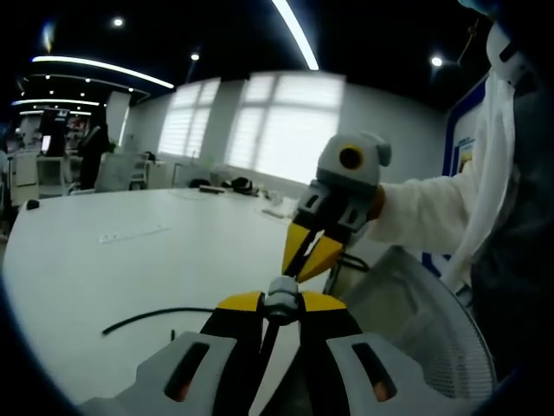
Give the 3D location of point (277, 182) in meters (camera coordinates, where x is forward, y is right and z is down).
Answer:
(2.620, -0.035, -0.388)

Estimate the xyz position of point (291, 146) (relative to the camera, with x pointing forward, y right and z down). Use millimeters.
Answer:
(2481, 161, -882)

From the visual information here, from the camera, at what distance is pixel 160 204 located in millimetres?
824

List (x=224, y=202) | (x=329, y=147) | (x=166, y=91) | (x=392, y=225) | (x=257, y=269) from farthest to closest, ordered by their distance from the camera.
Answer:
(x=166, y=91)
(x=224, y=202)
(x=257, y=269)
(x=392, y=225)
(x=329, y=147)

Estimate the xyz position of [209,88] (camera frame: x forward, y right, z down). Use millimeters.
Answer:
(2844, -1375, -2369)

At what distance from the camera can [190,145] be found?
122.24 inches

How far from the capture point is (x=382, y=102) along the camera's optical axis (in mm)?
1918

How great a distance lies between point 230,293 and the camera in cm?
37.9

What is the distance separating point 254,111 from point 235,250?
8.696 feet

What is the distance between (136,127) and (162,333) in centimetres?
617.5

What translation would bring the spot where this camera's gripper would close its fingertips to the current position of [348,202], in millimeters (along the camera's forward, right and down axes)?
(81, 74, -66)

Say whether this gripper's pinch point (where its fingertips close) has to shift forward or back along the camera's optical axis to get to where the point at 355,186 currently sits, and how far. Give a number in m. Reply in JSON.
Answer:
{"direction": "forward", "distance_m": 0.080}

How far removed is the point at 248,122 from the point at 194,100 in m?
1.573

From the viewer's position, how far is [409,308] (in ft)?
0.554

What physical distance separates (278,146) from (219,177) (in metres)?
0.994

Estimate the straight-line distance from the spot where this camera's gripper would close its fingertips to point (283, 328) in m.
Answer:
0.263

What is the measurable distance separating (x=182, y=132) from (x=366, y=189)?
3985mm

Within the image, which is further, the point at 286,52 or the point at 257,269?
the point at 286,52

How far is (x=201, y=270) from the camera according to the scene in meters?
0.428

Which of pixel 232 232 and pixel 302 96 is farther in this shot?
pixel 302 96

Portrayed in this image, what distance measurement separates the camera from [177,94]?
10.402ft

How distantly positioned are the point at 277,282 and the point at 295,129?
8.568ft

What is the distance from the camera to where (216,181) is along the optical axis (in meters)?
1.944

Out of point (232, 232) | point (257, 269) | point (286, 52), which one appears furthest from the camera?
point (286, 52)

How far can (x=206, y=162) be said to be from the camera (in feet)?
9.733

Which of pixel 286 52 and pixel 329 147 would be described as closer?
pixel 329 147

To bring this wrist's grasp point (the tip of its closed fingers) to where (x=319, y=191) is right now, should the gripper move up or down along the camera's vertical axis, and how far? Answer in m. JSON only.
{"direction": "up", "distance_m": 0.078}
